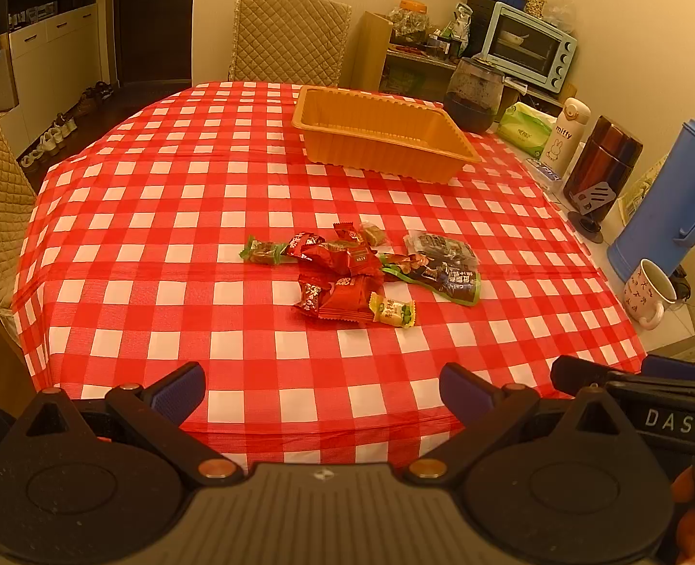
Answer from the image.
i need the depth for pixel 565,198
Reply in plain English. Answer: The camera is separated from pixel 565,198 by 0.637 meters.
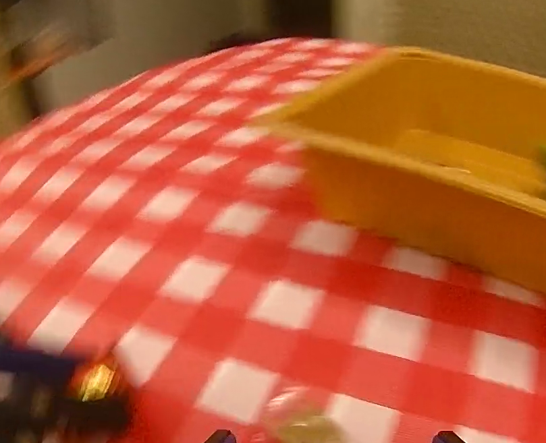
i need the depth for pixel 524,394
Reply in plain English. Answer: The camera is separated from pixel 524,394 by 0.190 meters.
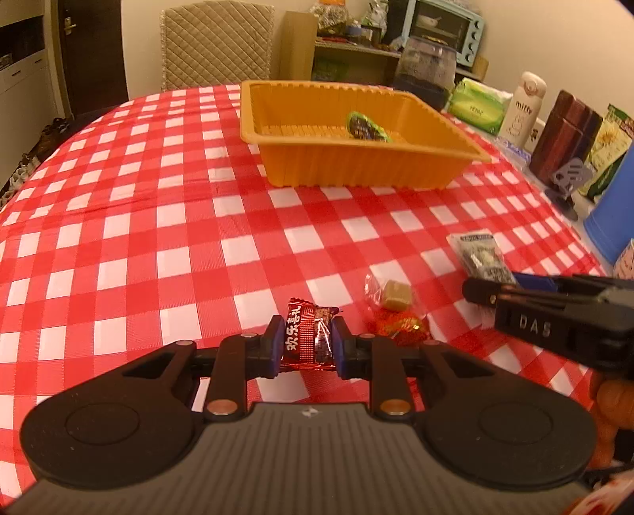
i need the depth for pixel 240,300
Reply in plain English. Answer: The camera is separated from pixel 240,300 by 0.202 meters.
